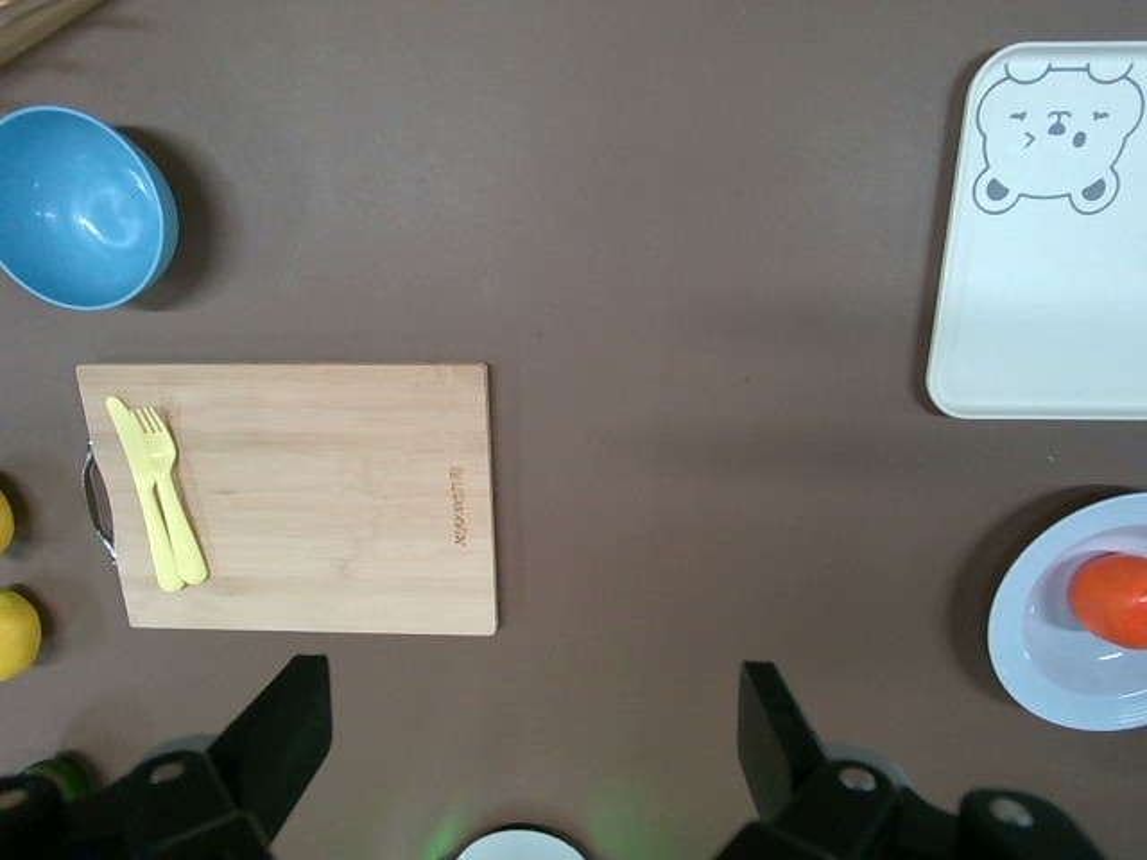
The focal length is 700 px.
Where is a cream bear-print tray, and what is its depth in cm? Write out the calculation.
Location: (1042, 309)
Edge pixels: (1036, 43), (1036, 418)
Apparent size = 418 - 43 = 375 px
Actual size: about 27.3 cm
Distance = focal length * actual size / apparent size = 700 * 27.3 / 375 = 51.0 cm
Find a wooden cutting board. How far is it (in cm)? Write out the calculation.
Location: (332, 482)
Edge pixels: (108, 498), (491, 498)
Apparent size = 491 - 108 = 383 px
Actual size: about 32.6 cm
Distance = focal length * actual size / apparent size = 700 * 32.6 / 383 = 59.6 cm
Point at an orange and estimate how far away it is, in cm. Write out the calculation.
Location: (1108, 586)
Edge pixels: (1107, 556), (1107, 640)
Apparent size = 640 - 556 = 84 px
Actual size: about 6.7 cm
Distance = focal length * actual size / apparent size = 700 * 6.7 / 84 = 55.8 cm
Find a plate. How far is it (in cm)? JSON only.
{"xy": [1081, 681], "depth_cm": 60.1}
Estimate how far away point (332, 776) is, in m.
0.670
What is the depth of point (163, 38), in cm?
49.6
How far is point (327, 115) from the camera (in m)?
0.508
